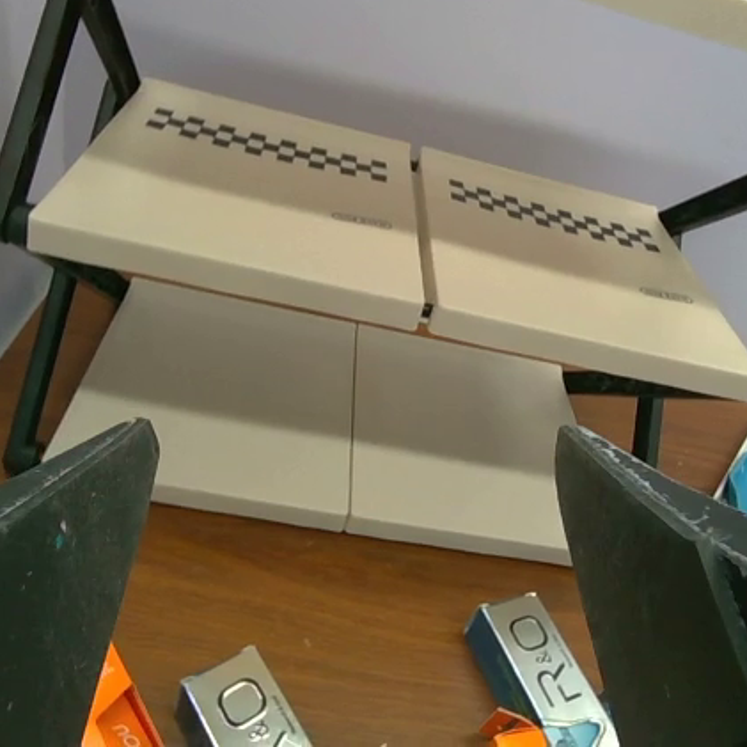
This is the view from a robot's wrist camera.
From the tips of the fingers, how far forward along the approach axis is the orange carton near (117, 721) in cm? A rough figure will do.
1 centimeter

Need depth of the silver toothpaste carton near (527, 666) from the camera.
a: 46 centimeters
b: 24 centimeters
c: 88 centimeters
d: 13 centimeters
a

What's the sideways correction so the jaws line up with the orange carton near (117, 721)?
a: 15 centimeters to the left
b: 15 centimeters to the right
a

Relative to the gripper, how far over to the left or right is the silver toothpaste carton near (527, 666)?
a: 10 centimeters to the right
b: 10 centimeters to the left
a

